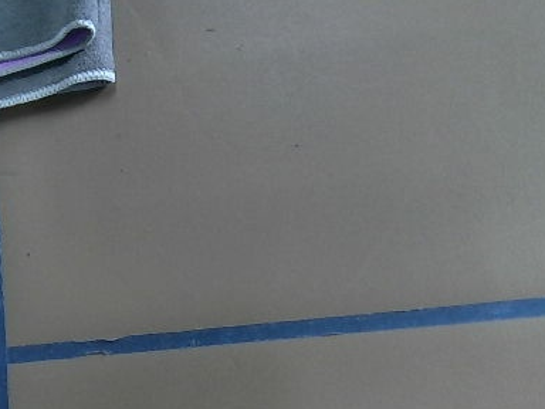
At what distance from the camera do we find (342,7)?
39.2 centimetres

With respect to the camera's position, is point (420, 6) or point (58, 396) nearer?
point (58, 396)

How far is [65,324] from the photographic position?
0.364 m

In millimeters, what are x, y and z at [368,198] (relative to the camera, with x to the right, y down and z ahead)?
(53, -3, 373)

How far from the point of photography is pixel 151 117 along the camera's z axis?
0.384 m

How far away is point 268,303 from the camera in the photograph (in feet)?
1.194

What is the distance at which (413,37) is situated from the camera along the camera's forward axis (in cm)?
38.8

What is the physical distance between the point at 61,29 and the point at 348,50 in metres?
0.163

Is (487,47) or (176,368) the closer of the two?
(176,368)

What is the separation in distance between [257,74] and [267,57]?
1.2 cm

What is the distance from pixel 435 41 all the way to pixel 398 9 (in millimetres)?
28

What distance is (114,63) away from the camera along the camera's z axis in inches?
15.32

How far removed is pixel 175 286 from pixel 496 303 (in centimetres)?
17.3

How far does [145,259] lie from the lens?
0.370 metres

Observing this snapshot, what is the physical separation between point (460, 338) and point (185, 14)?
0.791ft

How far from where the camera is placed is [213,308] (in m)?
0.364

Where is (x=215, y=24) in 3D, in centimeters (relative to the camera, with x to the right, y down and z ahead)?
(-3.4, -10.6, 39.2)

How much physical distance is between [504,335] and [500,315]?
0.011 metres

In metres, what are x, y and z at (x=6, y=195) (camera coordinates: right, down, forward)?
(-0.158, -0.006, 0.378)

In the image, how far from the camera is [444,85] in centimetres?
38.3

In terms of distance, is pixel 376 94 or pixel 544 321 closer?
pixel 544 321
